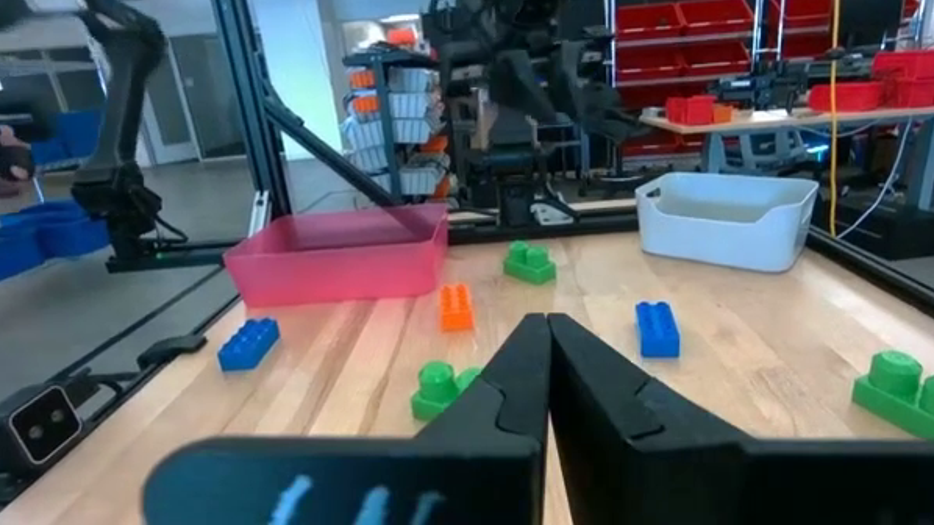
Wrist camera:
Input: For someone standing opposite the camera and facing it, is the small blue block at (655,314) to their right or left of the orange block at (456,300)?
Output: Left.
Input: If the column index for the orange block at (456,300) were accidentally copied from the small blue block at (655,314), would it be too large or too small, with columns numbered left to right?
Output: Too large.
